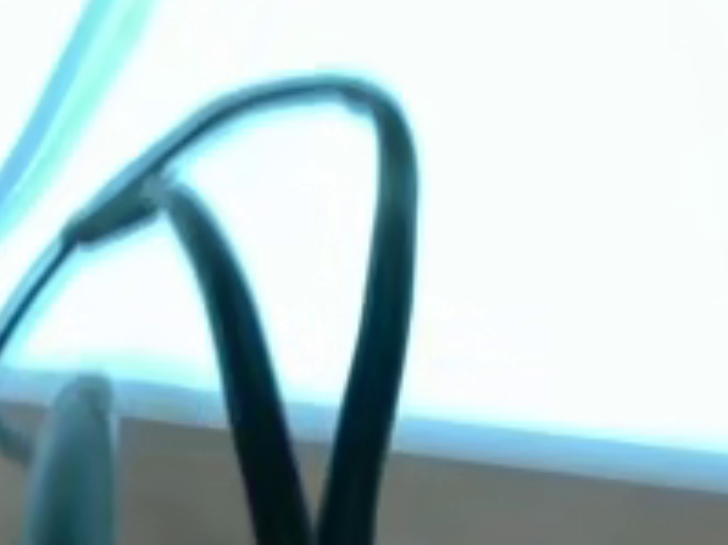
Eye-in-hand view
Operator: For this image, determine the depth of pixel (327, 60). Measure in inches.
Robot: 17.9
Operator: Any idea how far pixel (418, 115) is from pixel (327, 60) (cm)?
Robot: 4.2
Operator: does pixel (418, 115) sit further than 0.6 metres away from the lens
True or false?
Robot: False.
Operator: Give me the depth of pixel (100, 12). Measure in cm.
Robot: 44.7
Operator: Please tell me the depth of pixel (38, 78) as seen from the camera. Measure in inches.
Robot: 18.2
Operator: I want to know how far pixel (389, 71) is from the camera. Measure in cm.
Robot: 45.6
